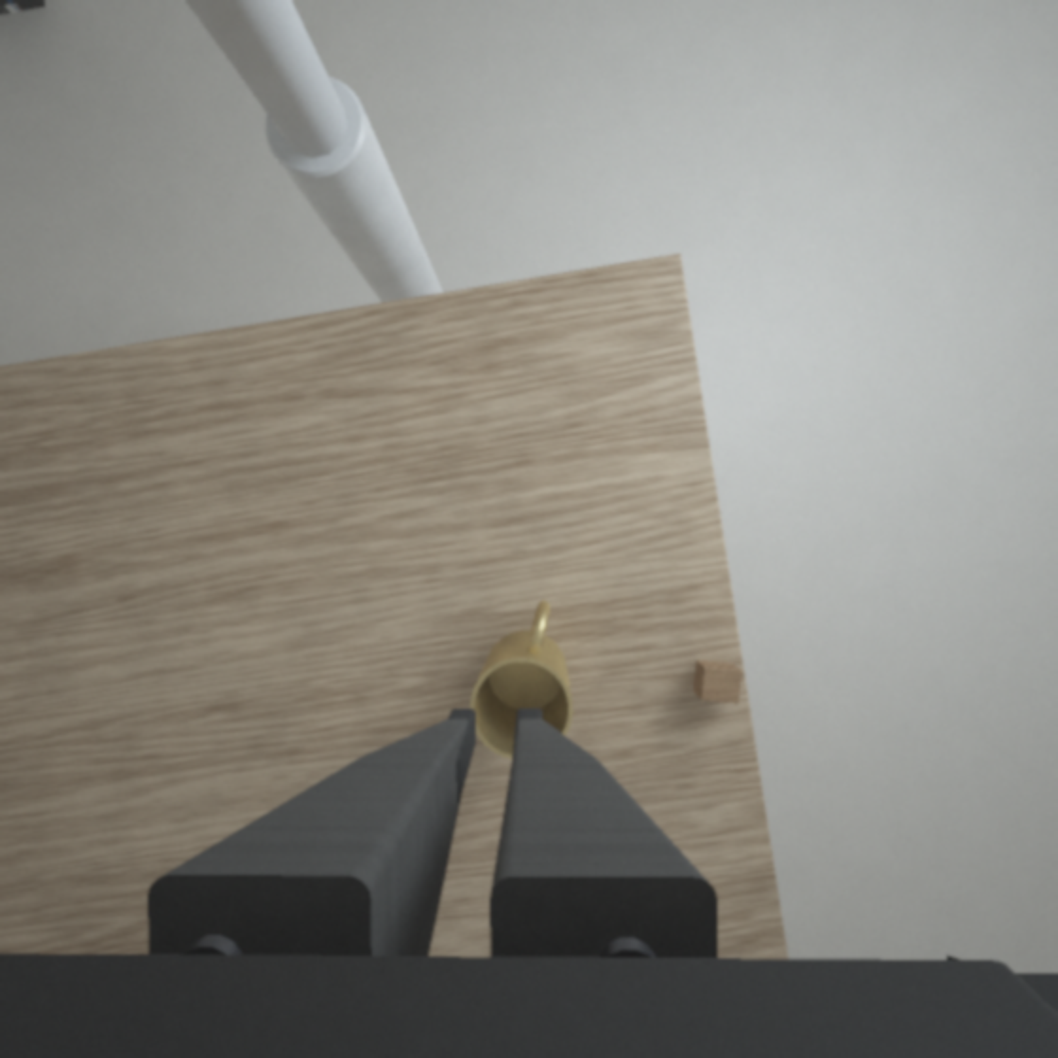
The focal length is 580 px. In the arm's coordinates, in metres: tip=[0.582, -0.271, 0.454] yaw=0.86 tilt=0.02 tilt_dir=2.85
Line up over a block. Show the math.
Block: at (716, 681)
Where the gripper would land: (532, 576)
Gap right in the picture: about 0.159 m
Gap up in the picture: about -0.088 m
Picture right, in the arm's axes = (cos(yaw), sin(yaw)) = (cos(0.86), sin(0.86)) = (0.652, 0.758)
Picture up, in the arm's axes = (-sin(yaw), cos(yaw)) = (-0.758, 0.652)
Move = gap right * picture right + gap up * picture up = 0.159 * (0.652, 0.758) + (-0.088) * (-0.758, 0.652) = (0.170, 0.063) m
Goal = tip + move = (0.582, -0.271) + (0.170, 0.063) = (0.752, -0.208) m
Length of the move = sqrt(0.170^2 + 0.063^2) = 0.181 m
Already lined up (within 0.02 m)? 0.181 >= 0.02, so no
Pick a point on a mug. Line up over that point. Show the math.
Mug: at (522, 684)
Where the gripper would land: (532, 576)
Gap right in the picture: about -0.009 m
Gap up in the picture: about -0.099 m
Picture right, in the arm's axes = (cos(yaw), sin(yaw)) = (cos(0.86), sin(0.86)) = (0.652, 0.758)
Picture up, in the arm's axes = (-sin(yaw), cos(yaw)) = (-0.758, 0.652)
Move = gap right * picture right + gap up * picture up = -0.009 * (0.652, 0.758) + (-0.099) * (-0.758, 0.652) = (0.069, -0.071) m
Goal = tip + move = (0.582, -0.271) + (0.069, -0.071) = (0.651, -0.342) m
Length of the move = sqrt(0.069^2 + (-0.071)^2) = 0.099 m
Already lined up (within 0.02 m)? 0.099 >= 0.02, so no
